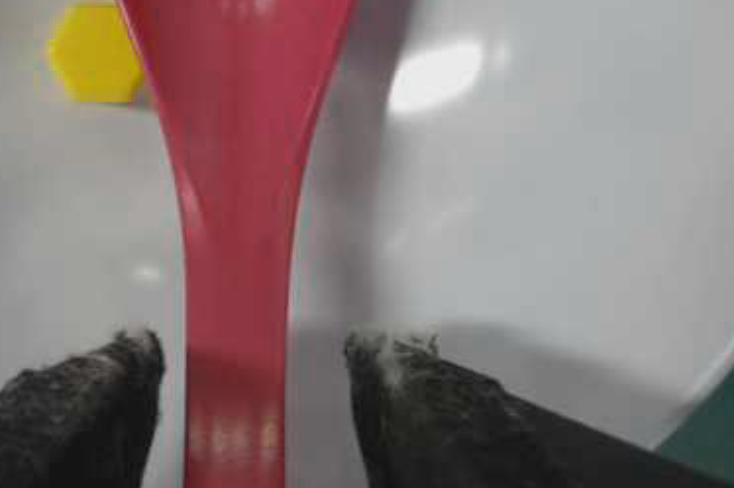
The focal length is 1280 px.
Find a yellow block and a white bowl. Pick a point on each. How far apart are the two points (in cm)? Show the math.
Yellow block: at (93, 53), depth ≈ 17.9 cm
White bowl: at (599, 114), depth ≈ 17.2 cm
Difference across the image ≈ 7.0 cm
Depth difference = 17.9 - 17.2 = 0.7 cm
Distance = √(difference across the image² + depth difference²) = √(7.0² + 0.7²) = 7.0 cm
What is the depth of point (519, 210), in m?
0.18
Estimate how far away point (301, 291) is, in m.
0.19
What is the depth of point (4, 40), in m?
0.18
